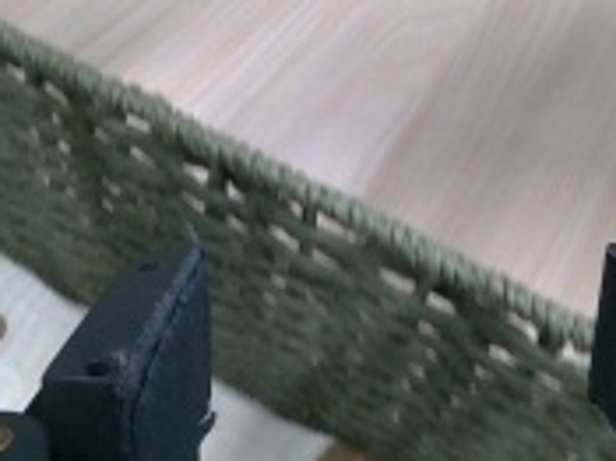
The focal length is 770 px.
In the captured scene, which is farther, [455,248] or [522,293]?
[455,248]

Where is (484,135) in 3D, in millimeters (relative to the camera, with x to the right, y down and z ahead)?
(78, -42, 336)

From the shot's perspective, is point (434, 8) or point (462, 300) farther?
point (434, 8)

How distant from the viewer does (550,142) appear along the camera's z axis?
0.337m

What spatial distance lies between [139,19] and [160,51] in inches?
0.92

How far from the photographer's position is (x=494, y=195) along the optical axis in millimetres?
317

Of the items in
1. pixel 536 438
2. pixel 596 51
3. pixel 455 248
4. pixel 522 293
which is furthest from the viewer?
pixel 596 51

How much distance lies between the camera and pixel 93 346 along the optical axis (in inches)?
3.04

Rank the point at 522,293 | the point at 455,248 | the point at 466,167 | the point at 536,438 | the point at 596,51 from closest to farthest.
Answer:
the point at 522,293 → the point at 536,438 → the point at 455,248 → the point at 466,167 → the point at 596,51

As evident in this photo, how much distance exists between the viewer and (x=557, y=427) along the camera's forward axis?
0.563 feet

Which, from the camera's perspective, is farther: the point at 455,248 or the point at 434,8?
the point at 434,8

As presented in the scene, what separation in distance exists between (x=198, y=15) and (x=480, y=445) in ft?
0.824

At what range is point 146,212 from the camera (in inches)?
7.82

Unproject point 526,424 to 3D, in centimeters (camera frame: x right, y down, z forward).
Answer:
(5.2, 4.6, 17.8)

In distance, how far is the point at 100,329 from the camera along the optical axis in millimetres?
81

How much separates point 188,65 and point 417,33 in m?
0.111

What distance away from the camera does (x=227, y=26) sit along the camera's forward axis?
1.194ft

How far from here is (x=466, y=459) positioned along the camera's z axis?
205 mm

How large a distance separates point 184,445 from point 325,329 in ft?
0.347

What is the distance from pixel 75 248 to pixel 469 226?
0.155 metres

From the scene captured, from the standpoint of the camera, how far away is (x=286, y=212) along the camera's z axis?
16.7 centimetres

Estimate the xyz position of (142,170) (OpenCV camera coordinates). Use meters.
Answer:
(-0.039, -0.014, 0.186)

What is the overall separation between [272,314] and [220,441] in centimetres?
6.1
